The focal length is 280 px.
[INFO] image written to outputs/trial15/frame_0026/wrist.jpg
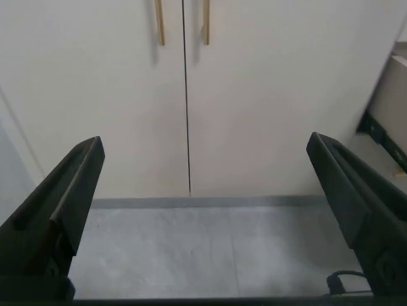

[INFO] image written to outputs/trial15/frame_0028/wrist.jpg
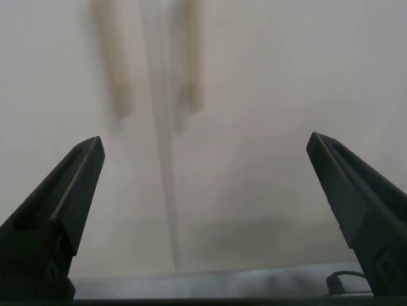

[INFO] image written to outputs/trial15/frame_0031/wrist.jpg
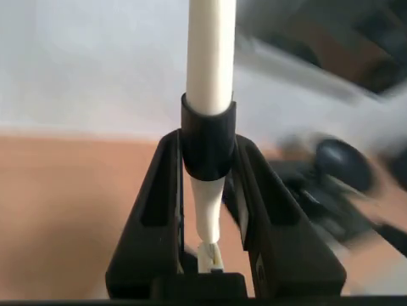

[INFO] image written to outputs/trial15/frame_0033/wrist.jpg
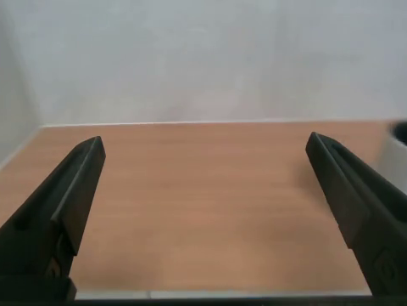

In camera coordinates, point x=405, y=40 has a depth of 82.5 cm.
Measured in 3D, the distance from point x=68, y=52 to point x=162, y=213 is 56.5 cm.
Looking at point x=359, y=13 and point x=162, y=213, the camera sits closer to point x=162, y=213.
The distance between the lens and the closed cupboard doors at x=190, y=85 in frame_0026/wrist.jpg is 58.2 cm.
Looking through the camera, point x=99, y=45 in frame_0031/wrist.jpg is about 55.5 cm away.
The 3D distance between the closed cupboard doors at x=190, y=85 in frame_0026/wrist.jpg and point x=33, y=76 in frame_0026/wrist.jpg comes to 32.2 cm.
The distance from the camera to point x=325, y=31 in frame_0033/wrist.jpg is 79.5 cm.
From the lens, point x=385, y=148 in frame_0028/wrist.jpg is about 42.2 cm away.
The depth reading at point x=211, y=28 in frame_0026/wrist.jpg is 50.8 cm.
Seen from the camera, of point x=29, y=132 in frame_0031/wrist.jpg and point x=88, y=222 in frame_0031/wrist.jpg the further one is point x=29, y=132 in frame_0031/wrist.jpg.
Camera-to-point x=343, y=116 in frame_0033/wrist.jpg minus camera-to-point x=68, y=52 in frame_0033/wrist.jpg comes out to 17.0 cm.
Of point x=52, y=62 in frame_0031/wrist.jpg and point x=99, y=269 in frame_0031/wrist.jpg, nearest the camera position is point x=99, y=269 in frame_0031/wrist.jpg.
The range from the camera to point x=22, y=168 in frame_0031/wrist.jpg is 51.8 cm.
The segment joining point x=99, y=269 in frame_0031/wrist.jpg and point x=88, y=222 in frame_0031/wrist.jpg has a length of 9.2 cm.
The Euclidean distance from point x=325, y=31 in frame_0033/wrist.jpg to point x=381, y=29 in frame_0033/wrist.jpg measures 15.8 cm.
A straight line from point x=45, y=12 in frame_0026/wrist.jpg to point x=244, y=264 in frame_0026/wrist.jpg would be 75.6 cm long.
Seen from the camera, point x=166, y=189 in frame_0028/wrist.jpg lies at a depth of 42.3 cm.
